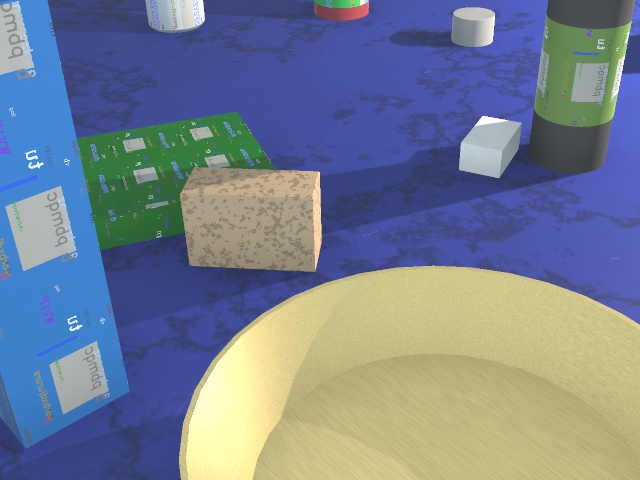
1. What is the true 3D distance from the box seen at [252, 218] to the cylinder seen at [473, 27]? I need it in cm. Round it. Number only.
46
2. If I'm looking through this camera, how far away is the cylinder seen at [473, 27]? I need it in cm. Round it. Number only.
85
3. Say which is more distant from the camera: the surface at [566, 121] or the surface at [271, 171].
surface at [566, 121]
4. Quick one: the surface at [138, 167] nearer the lens than the box seen at [252, 218]?
no
5. Am I right that the block seen at [490, 146] is closer to the camera than the surface at [28, 185], or not?
no
6. I need the actual distance from the surface at [69, 200] to the block seen at [490, 146], not the on-screen one. I need it in cm. Round it. Number only.
36
7. By what amount is the surface at [90, 164] deeper than the surface at [69, 200]? I need it in cm. Round it. Number only.
24
